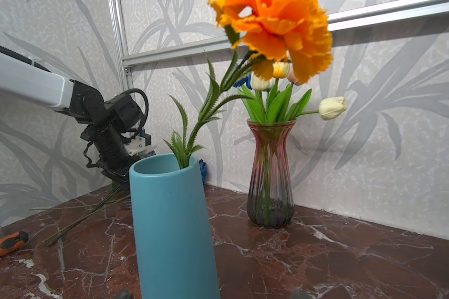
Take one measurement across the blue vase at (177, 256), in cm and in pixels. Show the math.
Physical size ≈ 8.4 cm
Endpoints: (137, 262), (214, 252)
Size in the image = √((214 − 137)² + (262 − 252)²) = 78 px
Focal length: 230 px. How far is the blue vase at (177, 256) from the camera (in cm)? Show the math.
Distance from the camera = focal length × physical size / size in the image = 230 × 8.4 / 78 = 24.8 cm
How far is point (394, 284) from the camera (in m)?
0.354
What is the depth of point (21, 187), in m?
0.685
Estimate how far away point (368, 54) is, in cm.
47.1
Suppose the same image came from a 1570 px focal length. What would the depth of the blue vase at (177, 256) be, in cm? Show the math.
Distance from the camera = focal length × physical size / size in the image = 1570 × 8.4 / 78 = 169.1 cm
